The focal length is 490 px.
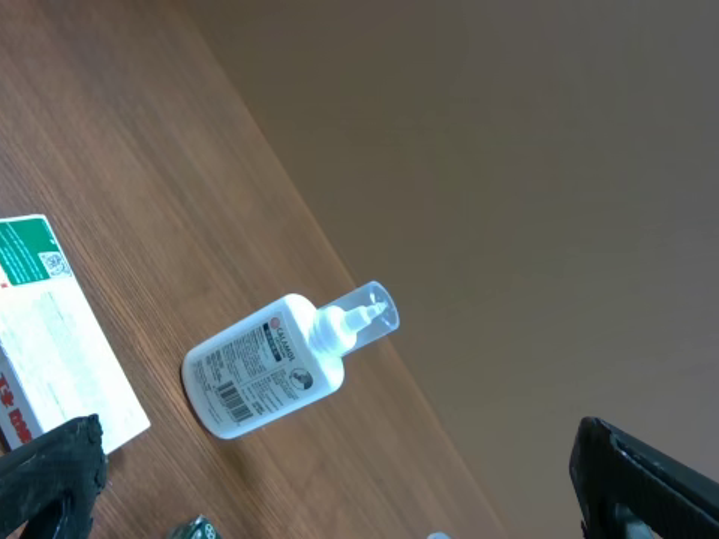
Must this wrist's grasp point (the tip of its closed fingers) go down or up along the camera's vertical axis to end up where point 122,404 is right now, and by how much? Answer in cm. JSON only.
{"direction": "down", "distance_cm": 3.1}

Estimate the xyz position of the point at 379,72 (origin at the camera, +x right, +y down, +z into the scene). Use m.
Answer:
(0.023, -0.230, 0.569)

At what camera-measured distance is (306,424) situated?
40.2 cm

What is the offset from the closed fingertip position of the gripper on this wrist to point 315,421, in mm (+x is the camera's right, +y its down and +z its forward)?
(-34, 96, 320)

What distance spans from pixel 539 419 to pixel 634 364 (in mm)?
134

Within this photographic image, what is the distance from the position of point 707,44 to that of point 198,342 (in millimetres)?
552

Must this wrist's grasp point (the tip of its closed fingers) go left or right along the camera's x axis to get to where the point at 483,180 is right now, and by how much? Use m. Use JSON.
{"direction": "right", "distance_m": 0.148}

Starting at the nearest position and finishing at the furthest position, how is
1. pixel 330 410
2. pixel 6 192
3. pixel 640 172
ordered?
pixel 6 192, pixel 330 410, pixel 640 172

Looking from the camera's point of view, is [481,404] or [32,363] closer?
[32,363]

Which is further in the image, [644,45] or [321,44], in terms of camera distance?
[321,44]

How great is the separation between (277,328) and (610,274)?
446mm

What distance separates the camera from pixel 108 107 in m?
0.37

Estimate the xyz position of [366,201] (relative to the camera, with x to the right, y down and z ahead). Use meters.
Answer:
(0.008, -0.086, 0.614)

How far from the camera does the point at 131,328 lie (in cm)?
28.9

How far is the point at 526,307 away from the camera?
1.975 ft

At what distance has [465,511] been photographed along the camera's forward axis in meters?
0.60

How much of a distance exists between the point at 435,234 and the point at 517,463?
0.33 metres

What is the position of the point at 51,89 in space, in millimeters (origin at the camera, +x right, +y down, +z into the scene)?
(-214, -125, 327)

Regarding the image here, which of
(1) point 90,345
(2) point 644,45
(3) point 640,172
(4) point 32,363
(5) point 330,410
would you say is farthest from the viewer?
(3) point 640,172

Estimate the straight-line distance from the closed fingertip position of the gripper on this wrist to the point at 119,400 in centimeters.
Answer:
17.4

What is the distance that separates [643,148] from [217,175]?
44.6cm

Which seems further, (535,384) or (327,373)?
(535,384)

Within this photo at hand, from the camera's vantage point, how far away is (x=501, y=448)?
662mm

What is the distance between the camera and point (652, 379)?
59.0 cm

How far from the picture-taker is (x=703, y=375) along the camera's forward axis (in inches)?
22.59

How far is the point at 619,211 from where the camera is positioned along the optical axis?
0.55 metres

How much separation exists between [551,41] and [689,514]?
0.55 meters
